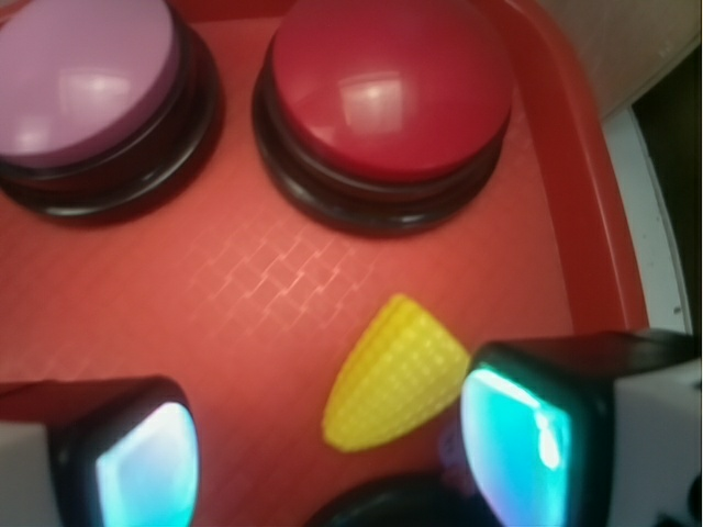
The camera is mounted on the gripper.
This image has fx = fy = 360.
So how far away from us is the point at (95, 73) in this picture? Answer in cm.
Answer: Looks like 9.6 cm.
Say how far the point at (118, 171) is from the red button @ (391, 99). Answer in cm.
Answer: It's about 8.2 cm.
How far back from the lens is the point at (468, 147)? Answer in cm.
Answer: Looks like 10.1 cm.
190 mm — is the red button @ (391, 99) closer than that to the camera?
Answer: yep
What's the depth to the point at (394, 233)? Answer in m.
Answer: It's about 0.126 m away.
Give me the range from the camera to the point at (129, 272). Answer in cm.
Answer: About 11.6 cm from the camera.
